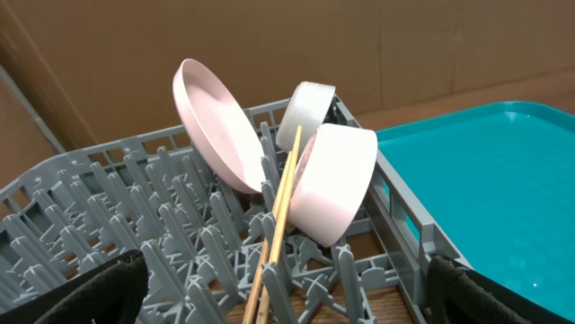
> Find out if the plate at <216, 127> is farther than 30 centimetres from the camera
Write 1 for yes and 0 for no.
1
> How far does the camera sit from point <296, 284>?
That's 26.6 centimetres.
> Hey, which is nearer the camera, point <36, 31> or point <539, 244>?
Point <539, 244>, I think.
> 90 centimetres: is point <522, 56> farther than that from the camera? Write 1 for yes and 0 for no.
0
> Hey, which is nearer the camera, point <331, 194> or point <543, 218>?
Point <331, 194> is closer to the camera.
